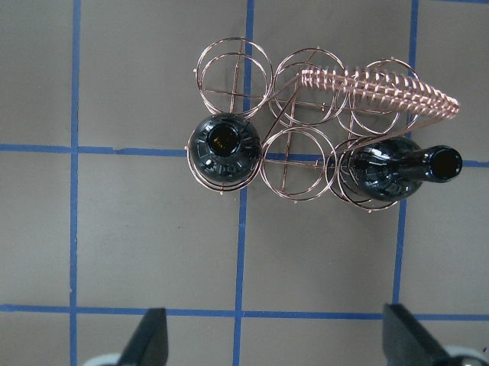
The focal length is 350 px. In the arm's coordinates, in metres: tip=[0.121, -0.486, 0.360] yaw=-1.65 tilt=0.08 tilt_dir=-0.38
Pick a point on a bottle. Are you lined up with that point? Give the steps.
Bottle: at (390, 169)
Going straight down, the gripper lands at: (249, 219)
Gap right in the picture ≈ 0.129 m
Gap up in the picture ≈ 0.068 m
Picture right, in the arm's axes = (cos(yaw), sin(yaw)) = (cos(-1.65), sin(-1.65)) = (-0.079, -0.997)
Picture up, in the arm's axes = (-sin(yaw), cos(yaw)) = (0.997, -0.079)
Move = gap right · picture right + gap up · picture up = 0.129 · (-0.079, -0.997) + 0.068 · (0.997, -0.079) = (0.058, -0.134) m
Target = tip + move = (0.121, -0.486) + (0.058, -0.134) = (0.179, -0.620) m
Distance to move = √(0.058² + (-0.134)²) = 0.146 m
Lined up (within 0.02 m)? 0.146 ≥ 0.02, so no
